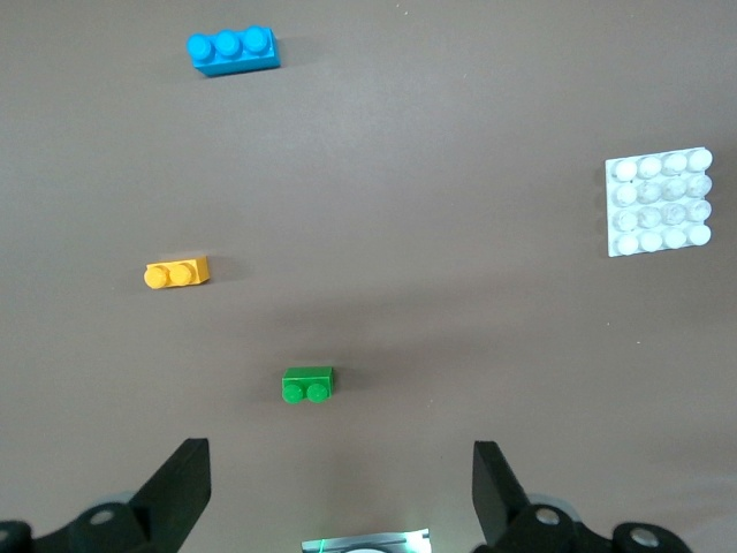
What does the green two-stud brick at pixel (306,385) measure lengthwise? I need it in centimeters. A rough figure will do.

About 6 centimeters.

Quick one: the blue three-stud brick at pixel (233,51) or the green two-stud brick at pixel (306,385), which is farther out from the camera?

The green two-stud brick.

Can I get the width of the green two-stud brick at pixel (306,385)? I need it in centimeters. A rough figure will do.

About 4 centimeters.

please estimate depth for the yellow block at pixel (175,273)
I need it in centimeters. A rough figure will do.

About 54 centimeters.

